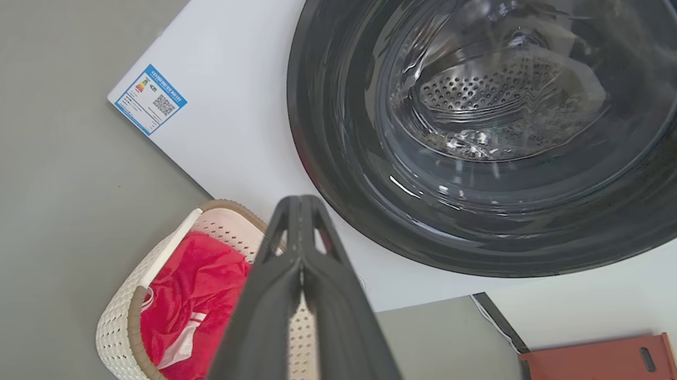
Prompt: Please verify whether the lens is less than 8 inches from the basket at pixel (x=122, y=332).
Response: no

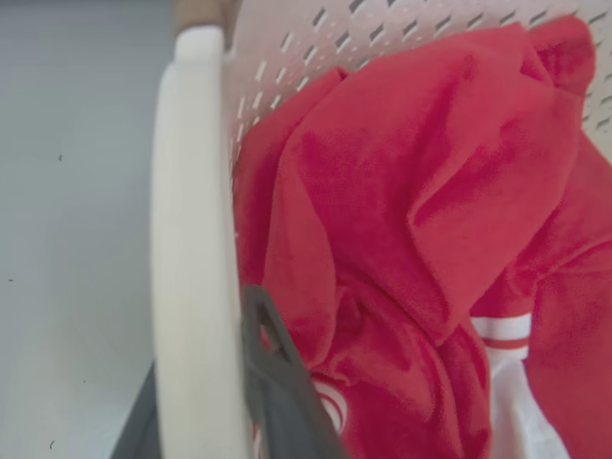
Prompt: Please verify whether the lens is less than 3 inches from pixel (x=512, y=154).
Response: no

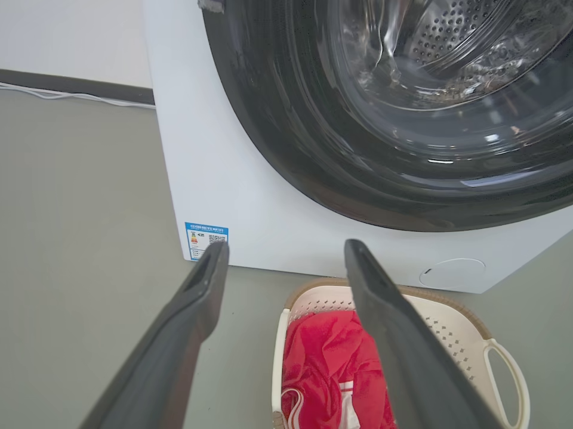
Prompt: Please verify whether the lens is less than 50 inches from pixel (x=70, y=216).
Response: yes

